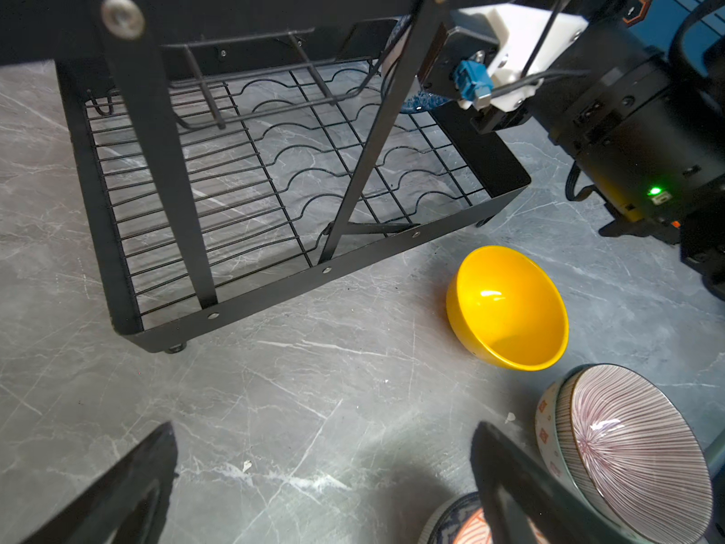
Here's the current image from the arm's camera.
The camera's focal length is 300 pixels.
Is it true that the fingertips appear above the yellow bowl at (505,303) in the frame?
no
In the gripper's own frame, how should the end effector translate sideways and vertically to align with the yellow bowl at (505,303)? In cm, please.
right 19.5 cm, then down 9.1 cm
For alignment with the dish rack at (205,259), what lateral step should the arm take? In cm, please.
left 6.4 cm
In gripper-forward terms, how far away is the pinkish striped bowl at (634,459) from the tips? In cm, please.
10.2 cm
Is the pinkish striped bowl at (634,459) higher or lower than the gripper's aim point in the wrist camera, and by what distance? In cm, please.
down 17.3 cm
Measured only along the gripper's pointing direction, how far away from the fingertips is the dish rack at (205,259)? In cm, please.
9.1 cm
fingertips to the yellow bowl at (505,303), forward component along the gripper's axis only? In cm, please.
21.1 cm
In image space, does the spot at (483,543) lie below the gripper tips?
yes
